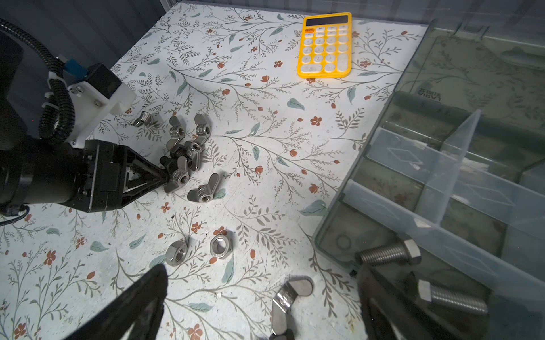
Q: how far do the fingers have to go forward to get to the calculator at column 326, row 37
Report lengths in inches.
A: 13.2
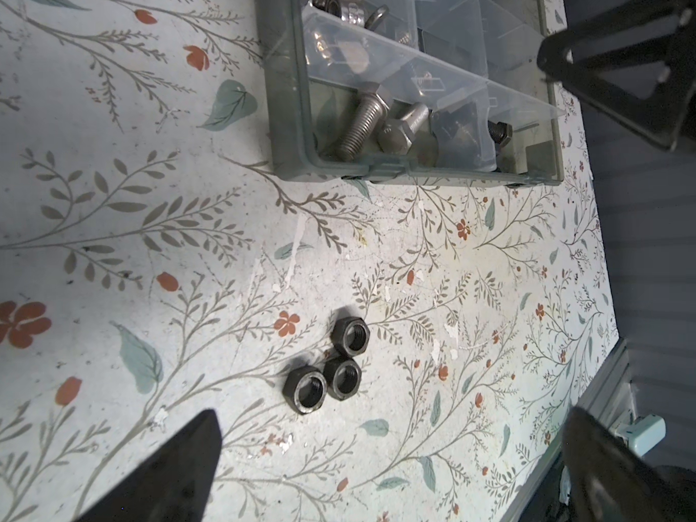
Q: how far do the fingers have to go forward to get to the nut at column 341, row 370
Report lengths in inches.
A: 3.5
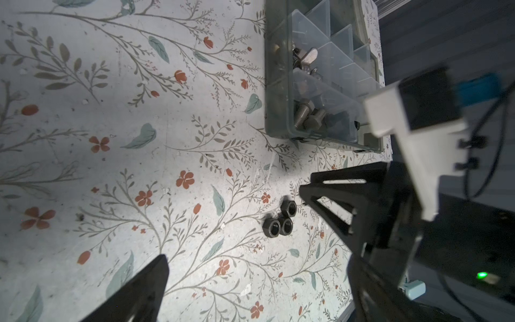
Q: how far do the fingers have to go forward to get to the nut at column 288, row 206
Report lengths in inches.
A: 5.2
